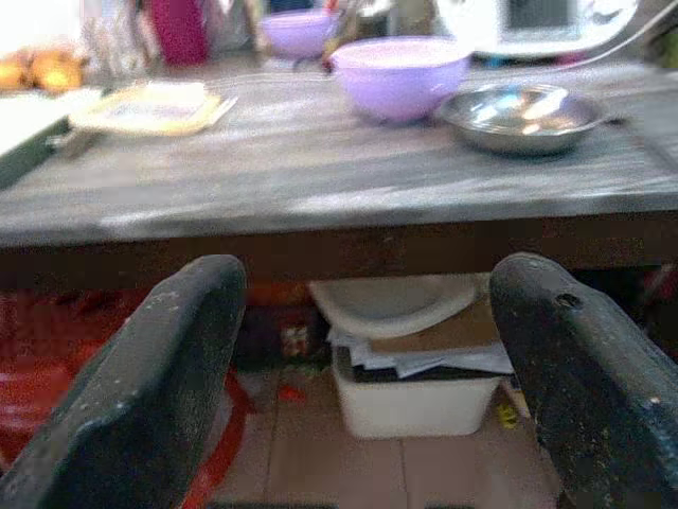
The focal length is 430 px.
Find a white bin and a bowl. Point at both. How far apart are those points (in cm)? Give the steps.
White bin: pixel (446, 407), depth ~ 86.6 cm
Bowl: pixel (396, 79), depth ~ 38.7 cm
Gap across the image ~ 49.5 cm
Depth gap = 86.6 - 38.7 = 47.9 cm
Distance = sqrt(gap across the image**2 + depth gap**2) = sqrt(49.5**2 + 47.9**2) = 68.9 cm
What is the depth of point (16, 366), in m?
0.56
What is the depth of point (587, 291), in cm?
7.6
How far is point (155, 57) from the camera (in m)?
0.79
